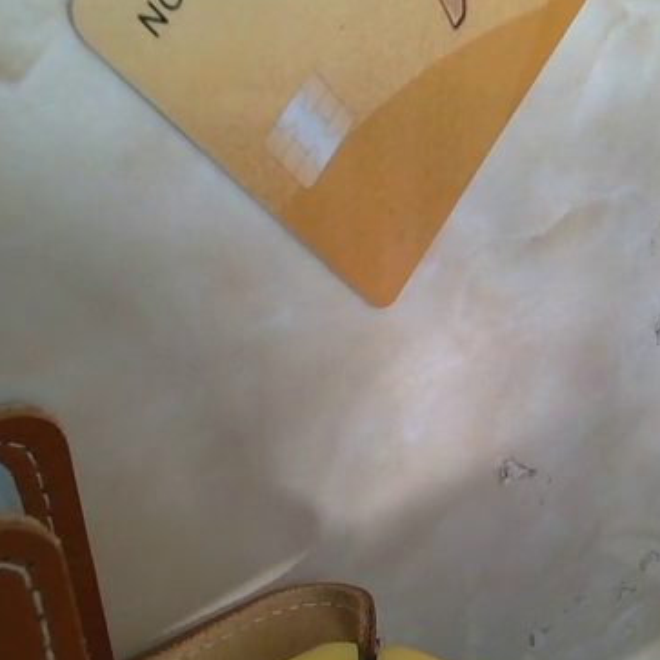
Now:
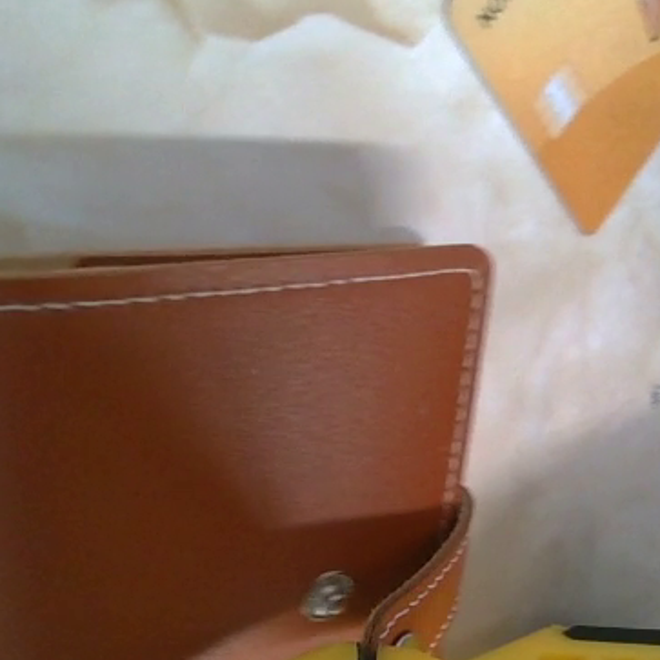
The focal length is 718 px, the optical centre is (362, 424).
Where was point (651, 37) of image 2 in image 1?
[454, 21]
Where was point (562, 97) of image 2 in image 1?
[314, 125]
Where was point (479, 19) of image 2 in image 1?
[140, 22]
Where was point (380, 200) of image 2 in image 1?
[8, 328]
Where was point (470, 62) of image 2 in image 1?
[137, 93]
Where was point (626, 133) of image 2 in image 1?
[426, 162]
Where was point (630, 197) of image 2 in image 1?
[441, 244]
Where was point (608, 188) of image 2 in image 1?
[406, 239]
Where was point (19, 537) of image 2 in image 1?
out of view
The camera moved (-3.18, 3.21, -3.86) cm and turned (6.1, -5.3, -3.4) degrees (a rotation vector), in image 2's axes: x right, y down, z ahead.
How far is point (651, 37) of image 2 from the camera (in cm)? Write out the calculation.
In image 1: (454, 21)
Lens distortion: small
With the camera's turn undone = (454, 21) rotated by (-6.1, 5.3, 3.4) degrees = (537, 118)
Shift in x = 537 - 651 = -114 px
Pixels from centre = 537 - 362 = 175 px
Depth = (focal length · move right - pixels from centre · move ahead) / shift = (718 · (-3.18) - 175 · (-3.86)) / (-114) = (-2283.24 - (-675.5)) / (-114) = -1607.74 / (-114) = 14.1 cm
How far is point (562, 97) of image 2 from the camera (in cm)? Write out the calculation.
In image 1: (314, 125)
Lens distortion: small
With the camera's turn undone = (314, 125) rotated by (-6.1, 5.3, 3.4) degrees = (396, 211)
Shift in x = 396 - 562 = -166 px
Pixels from centre = 396 - 362 = 34 px
Depth = (focal length · move right - pixels from centre · move ahead) / shift = (718 · (-3.18) - 34 · (-3.86)) / (-166) = (-2283.24 - (-131.24)) / (-166) = -2152 / (-166) = 13.0 cm
